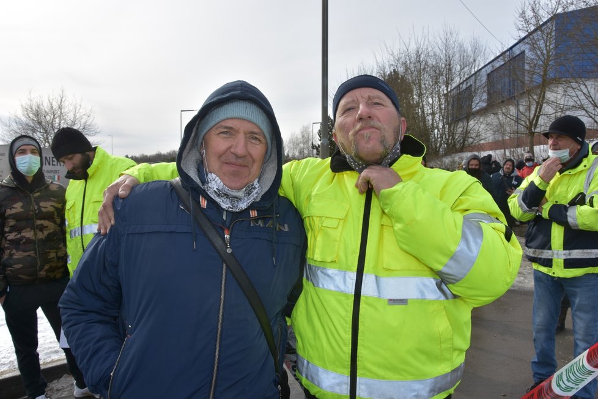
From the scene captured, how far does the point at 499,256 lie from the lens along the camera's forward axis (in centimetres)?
148

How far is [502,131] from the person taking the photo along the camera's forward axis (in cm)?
2106

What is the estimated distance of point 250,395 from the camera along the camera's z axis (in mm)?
1535

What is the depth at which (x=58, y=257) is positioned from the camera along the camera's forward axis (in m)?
3.48

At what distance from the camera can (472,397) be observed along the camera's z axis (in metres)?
3.40

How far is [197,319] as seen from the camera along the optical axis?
4.83 feet

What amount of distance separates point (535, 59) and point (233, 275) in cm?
1637

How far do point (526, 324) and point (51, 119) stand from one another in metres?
28.3

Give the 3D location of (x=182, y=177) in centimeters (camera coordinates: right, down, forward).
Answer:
(-54, -10, 168)

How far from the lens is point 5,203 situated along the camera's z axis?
3.30 meters

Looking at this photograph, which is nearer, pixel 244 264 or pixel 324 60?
pixel 244 264

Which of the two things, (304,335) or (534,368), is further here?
(534,368)

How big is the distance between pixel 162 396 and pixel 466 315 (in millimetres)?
1380

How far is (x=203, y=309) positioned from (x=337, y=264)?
63 cm

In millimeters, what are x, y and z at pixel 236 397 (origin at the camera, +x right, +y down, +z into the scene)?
(-259, 824, 1503)

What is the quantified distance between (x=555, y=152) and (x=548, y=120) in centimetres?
1416

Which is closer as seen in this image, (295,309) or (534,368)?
(295,309)

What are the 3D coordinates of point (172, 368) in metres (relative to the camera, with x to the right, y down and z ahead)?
(-0.51, 0.68, 1.45)

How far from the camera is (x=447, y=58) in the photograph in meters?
23.2

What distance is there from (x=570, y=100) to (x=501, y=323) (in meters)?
11.3

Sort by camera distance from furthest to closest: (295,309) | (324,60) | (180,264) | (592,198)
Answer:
(324,60)
(592,198)
(295,309)
(180,264)

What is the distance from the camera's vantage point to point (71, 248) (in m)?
3.38

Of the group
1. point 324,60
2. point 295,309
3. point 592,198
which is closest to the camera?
point 295,309
